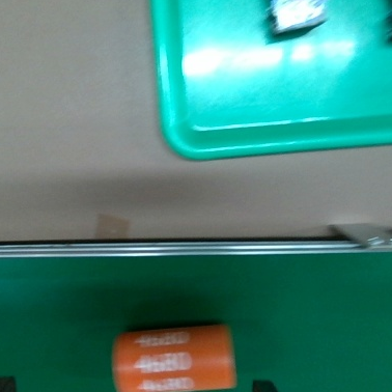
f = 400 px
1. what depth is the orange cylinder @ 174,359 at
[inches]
10.9
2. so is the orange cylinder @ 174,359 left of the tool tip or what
no
